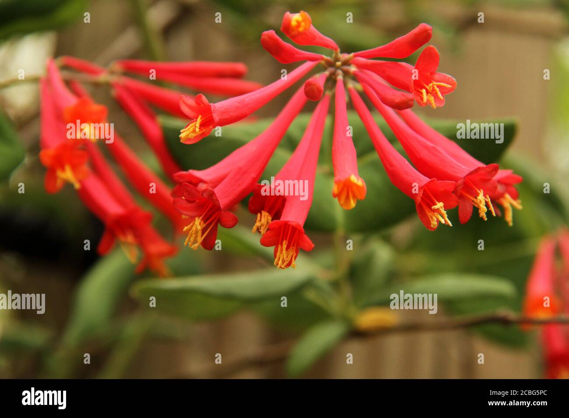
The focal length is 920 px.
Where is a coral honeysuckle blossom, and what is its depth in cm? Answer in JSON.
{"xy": [389, 96], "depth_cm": 21.6}
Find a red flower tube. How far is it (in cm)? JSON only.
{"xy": [295, 205], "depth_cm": 22.2}
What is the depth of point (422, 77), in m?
0.219
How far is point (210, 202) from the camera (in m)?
0.220
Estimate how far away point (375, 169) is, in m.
0.268
